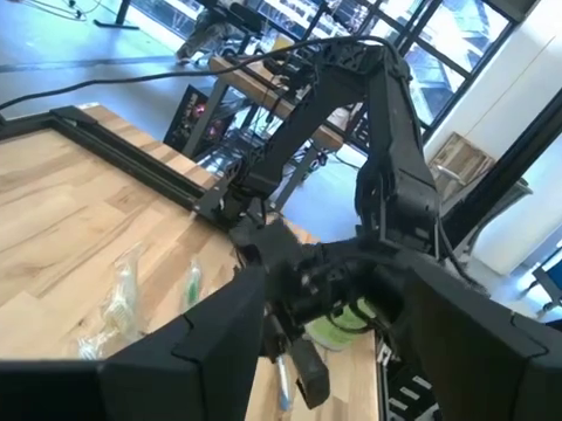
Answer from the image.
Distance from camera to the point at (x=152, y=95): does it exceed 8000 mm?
no
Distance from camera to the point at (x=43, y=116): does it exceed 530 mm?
yes
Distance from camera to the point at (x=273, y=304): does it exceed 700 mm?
no
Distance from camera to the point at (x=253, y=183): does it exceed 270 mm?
yes
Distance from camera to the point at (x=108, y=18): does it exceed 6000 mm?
no
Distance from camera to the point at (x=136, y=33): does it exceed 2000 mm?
yes
